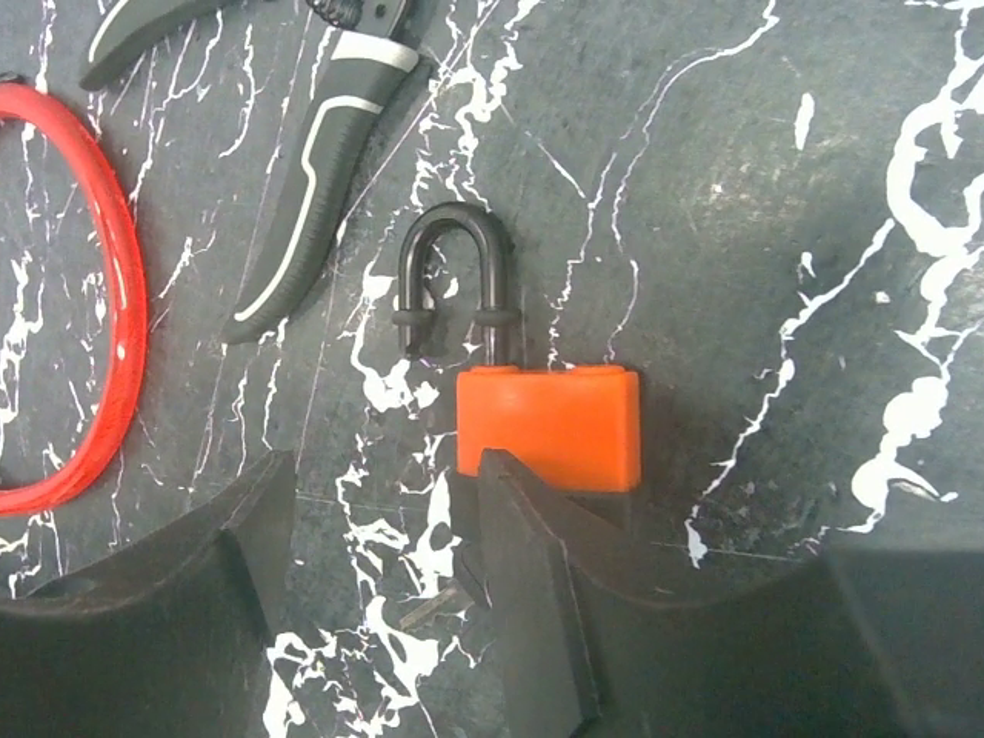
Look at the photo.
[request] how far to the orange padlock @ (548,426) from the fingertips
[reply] 1.6 in
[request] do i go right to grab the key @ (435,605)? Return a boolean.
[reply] true
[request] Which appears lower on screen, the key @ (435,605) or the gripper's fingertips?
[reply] the key @ (435,605)
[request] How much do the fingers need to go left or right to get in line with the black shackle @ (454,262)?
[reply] 0.9 in right
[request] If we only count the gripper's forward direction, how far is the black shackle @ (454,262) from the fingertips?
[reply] 2.1 in
